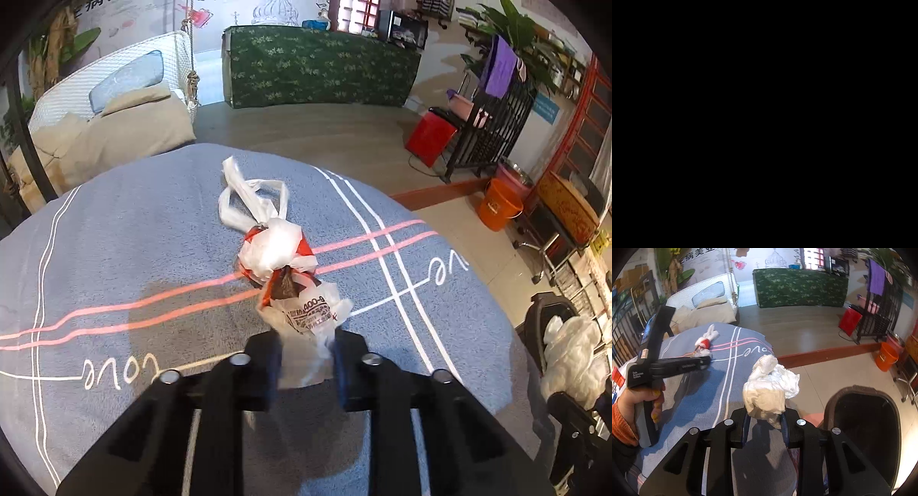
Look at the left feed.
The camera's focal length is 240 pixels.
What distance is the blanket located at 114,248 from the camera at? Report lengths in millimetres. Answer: approx. 140 mm
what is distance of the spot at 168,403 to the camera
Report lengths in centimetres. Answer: approx. 5.1 cm
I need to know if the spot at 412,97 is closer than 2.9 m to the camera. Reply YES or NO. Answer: YES
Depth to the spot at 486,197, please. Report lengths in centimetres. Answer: approx. 113.7 cm
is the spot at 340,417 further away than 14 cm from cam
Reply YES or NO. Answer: NO
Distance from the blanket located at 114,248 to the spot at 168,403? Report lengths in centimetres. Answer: approx. 15.2 cm
